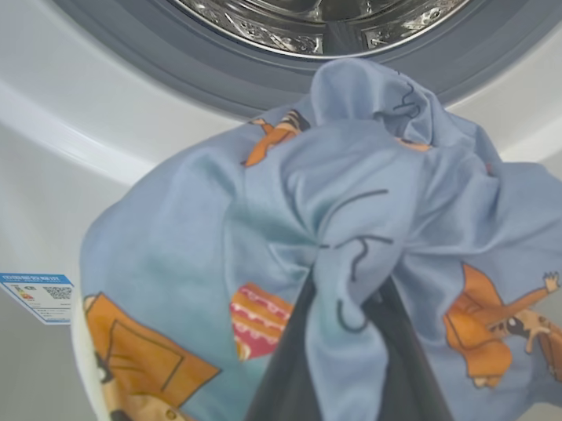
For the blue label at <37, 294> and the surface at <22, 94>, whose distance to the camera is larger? The blue label at <37, 294> is further away.
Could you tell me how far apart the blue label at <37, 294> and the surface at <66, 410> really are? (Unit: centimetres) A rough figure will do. About 12 centimetres.
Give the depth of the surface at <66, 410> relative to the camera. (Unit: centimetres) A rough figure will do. Roughly 43 centimetres.
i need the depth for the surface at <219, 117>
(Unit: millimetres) I'd say 265 millimetres.
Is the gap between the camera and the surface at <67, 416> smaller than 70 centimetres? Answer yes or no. yes
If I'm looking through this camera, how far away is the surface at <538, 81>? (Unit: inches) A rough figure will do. It's 9 inches away.
